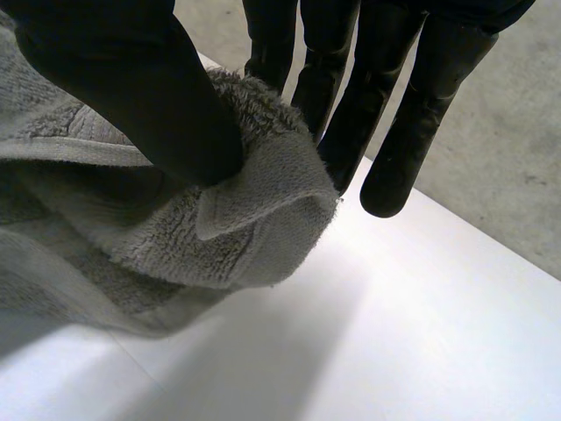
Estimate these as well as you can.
Between the spot at [336, 375] and the spot at [514, 300], the one lying at greater depth is the spot at [514, 300].
Comparing how far the spot at [550, 136] and the spot at [327, 257] are from the camera, the farther is the spot at [550, 136].
The spot at [456, 314] sits 14.7 inches from the camera.
